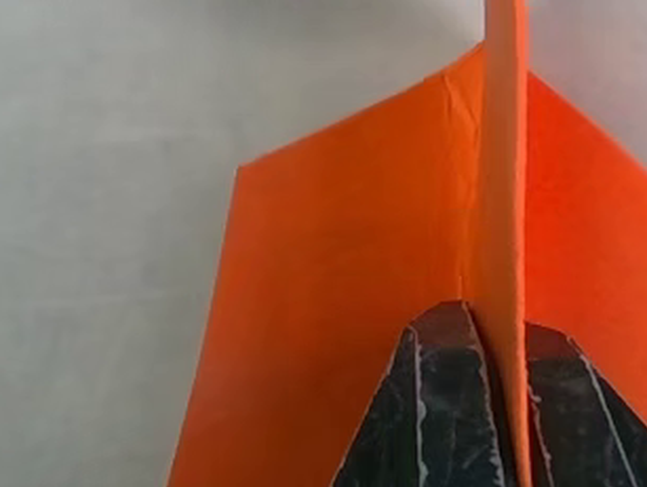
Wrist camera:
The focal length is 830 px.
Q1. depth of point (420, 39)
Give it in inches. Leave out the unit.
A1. 5.6

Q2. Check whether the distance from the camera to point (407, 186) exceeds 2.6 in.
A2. yes

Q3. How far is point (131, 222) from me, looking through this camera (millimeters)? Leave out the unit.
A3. 132

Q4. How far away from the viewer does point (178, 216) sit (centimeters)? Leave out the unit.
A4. 13.2

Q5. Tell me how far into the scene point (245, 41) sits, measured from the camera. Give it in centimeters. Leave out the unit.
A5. 14.5

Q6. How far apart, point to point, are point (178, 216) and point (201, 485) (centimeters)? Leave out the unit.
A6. 4.3

